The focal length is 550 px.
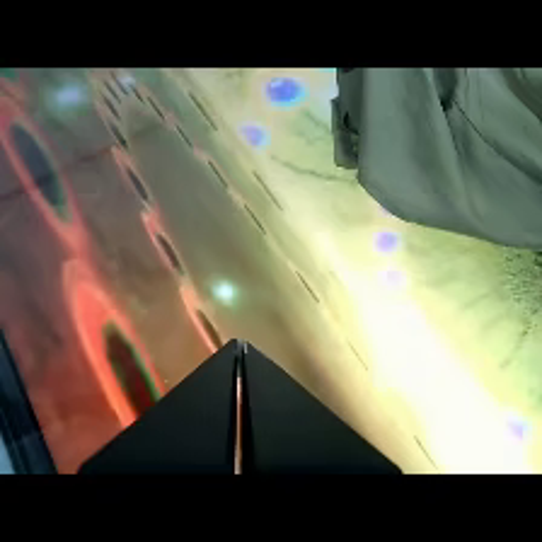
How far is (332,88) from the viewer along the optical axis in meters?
0.60

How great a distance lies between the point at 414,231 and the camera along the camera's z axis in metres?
0.50
